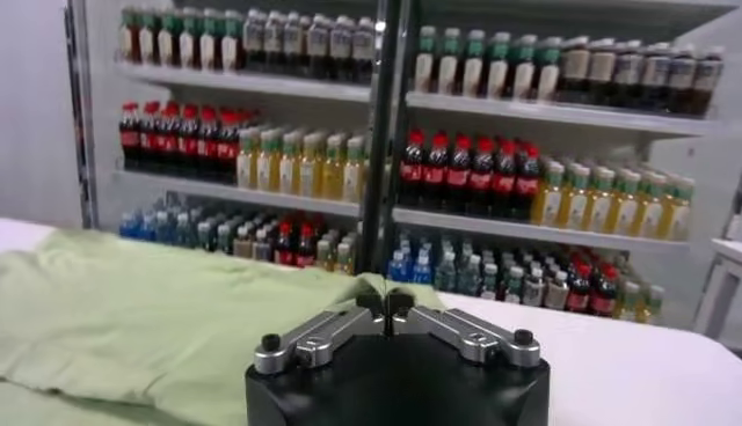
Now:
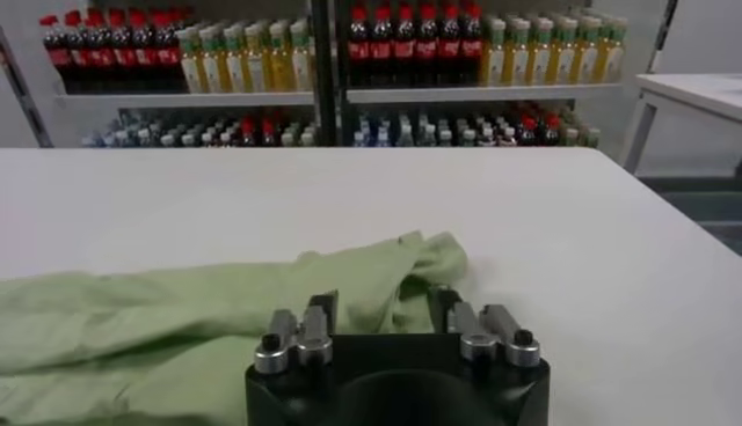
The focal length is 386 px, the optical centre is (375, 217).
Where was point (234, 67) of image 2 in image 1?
[286, 169]
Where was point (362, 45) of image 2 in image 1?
[415, 168]
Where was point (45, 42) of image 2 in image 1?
[121, 123]
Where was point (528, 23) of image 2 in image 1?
[587, 170]
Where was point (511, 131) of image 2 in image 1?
[563, 275]
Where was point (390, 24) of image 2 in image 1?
[445, 152]
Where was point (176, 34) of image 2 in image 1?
[239, 132]
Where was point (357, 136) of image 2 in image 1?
[396, 255]
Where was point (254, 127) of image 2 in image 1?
[292, 228]
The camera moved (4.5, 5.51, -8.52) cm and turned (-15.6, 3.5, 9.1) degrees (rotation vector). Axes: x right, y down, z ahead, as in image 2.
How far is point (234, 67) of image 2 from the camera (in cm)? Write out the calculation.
Same point in image 1: (286, 169)
Lens distortion: small
Without the rotation = (286, 169) rotated by (15.6, -3.5, -9.1) degrees = (238, 73)
Shift in y = 73 - 67 = 6 px, too small to triangulate
Depth by eye ≈ 124.1 cm
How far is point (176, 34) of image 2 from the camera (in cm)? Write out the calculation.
Same point in image 1: (239, 132)
Lens distortion: small
Without the rotation = (239, 132) rotated by (15.6, -3.5, -9.1) degrees = (174, 37)
Shift in y = 37 - 34 = 3 px, too small to triangulate
Depth by eye ≈ 120.4 cm
